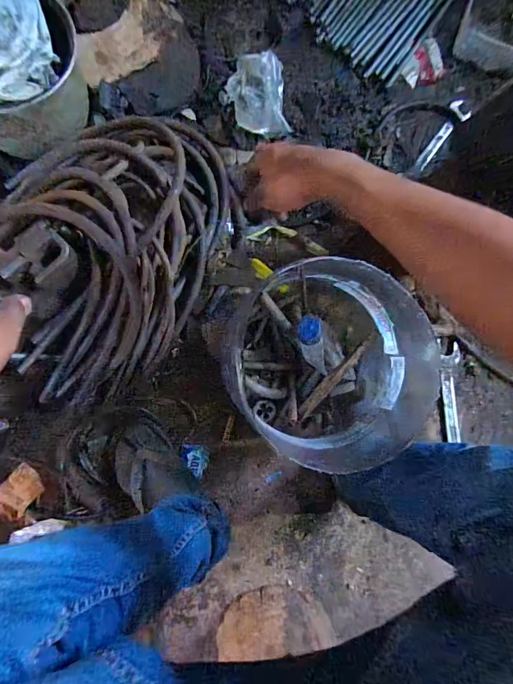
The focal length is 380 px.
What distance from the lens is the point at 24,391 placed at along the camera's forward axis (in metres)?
0.586

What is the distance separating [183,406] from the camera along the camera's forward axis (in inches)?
26.12

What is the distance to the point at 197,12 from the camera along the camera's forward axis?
73.2 cm

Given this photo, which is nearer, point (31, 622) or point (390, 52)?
point (31, 622)

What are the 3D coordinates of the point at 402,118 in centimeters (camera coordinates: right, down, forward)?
(29.0, -44.5, 75.6)

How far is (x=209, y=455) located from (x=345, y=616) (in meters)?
0.378

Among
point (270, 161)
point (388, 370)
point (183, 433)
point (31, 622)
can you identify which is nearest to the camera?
point (31, 622)

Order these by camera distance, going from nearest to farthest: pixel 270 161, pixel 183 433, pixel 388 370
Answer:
pixel 270 161 → pixel 388 370 → pixel 183 433

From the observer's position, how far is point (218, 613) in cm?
66.1

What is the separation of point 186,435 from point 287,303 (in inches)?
11.31

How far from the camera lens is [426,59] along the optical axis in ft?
2.523

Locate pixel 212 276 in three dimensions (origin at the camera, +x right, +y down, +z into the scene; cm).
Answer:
(-7.6, -11.3, 65.4)

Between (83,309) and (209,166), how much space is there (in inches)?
13.20

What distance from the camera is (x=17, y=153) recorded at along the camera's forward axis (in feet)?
2.056

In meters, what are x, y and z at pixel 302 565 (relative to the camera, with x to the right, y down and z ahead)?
(0.082, 0.400, 0.678)

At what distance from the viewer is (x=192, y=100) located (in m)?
0.715

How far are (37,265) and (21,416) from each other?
254 millimetres

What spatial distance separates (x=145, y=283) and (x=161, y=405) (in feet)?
0.688

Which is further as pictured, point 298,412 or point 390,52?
point 390,52

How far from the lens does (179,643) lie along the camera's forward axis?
24.99 inches

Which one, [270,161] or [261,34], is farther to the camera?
[261,34]

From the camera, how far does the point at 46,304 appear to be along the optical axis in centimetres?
53.8

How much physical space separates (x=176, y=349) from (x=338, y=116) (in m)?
0.555
